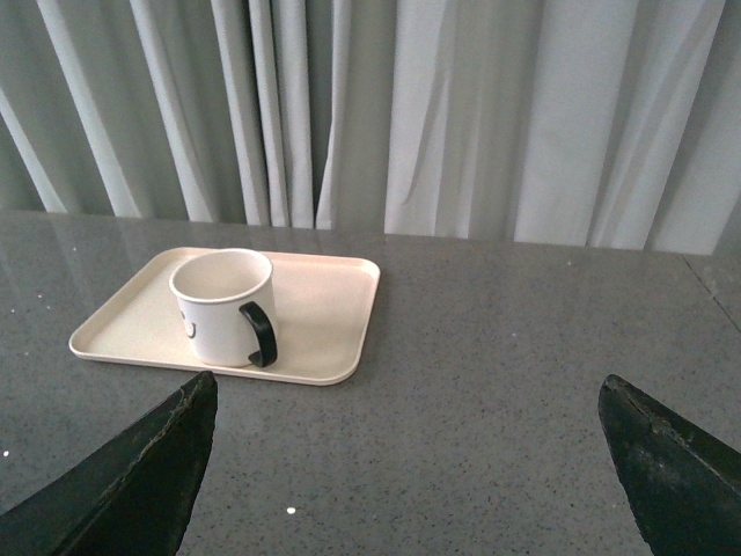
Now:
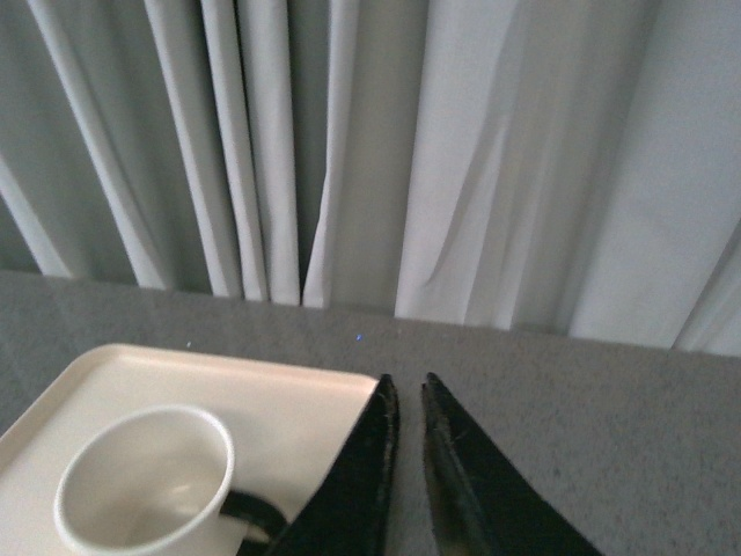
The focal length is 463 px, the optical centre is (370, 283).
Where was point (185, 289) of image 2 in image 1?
[226, 222]
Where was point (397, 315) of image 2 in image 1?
[386, 232]
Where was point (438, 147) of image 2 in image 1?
[406, 96]
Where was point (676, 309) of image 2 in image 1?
[581, 211]
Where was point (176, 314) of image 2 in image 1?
[222, 235]
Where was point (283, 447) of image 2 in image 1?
[306, 297]
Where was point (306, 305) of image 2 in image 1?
[318, 227]
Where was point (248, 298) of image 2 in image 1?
[274, 224]
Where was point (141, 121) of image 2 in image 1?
[200, 91]
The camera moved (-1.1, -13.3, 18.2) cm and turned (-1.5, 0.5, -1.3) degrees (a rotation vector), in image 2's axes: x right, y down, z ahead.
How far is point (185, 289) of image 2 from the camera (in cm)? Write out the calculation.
Match in image 1: (226, 222)
Lens distortion: small
With the camera's turn undone = (226, 222) rotated by (1.5, -0.5, 1.3) degrees = (223, 206)
Shift in y = 206 - 289 = -83 px
Pixels from centre = 206 - 283 = -77 px
Depth = (focal length * move down - pixels from centre * move ahead) / shift = (463 * (-13.3) - (-77) * 18.2) / (-83) = (-6157.9 - (-1401.4)) / (-83) = -4756.5 / (-83) = 57.3 cm
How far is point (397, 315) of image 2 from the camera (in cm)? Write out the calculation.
Match in image 1: (386, 232)
Lens distortion: small
With the camera's turn undone = (386, 232) rotated by (1.5, -0.5, 1.3) degrees = (383, 220)
Shift in y = 220 - 315 = -95 px
Pixels from centre = 220 - 283 = -63 px
Depth = (focal length * move down - pixels from centre * move ahead) / shift = (463 * (-13.3) - (-63) * 18.2) / (-95) = (-6157.9 - (-1146.6)) / (-95) = -5011.3 / (-95) = 52.8 cm
